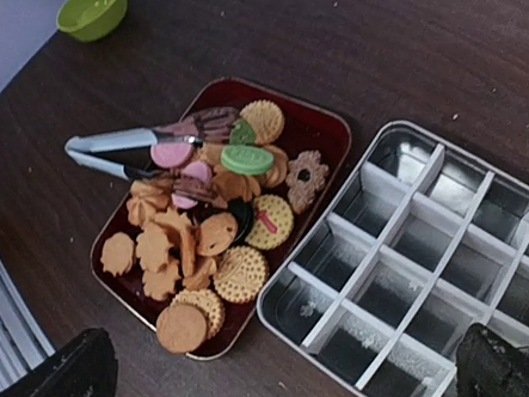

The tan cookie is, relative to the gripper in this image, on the left.
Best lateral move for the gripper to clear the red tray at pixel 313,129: left.
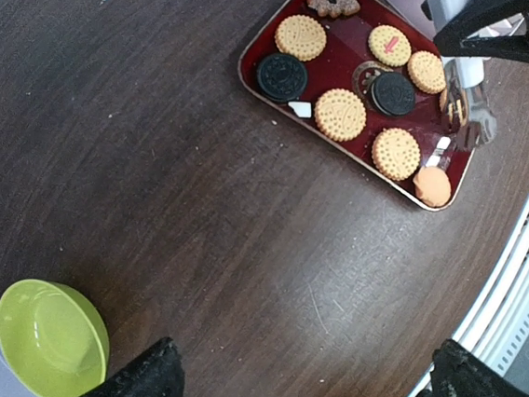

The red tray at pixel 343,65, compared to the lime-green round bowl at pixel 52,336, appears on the right side in the image.
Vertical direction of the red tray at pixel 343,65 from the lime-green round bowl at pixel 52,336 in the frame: up
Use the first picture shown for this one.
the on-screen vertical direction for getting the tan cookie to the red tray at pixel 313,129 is up
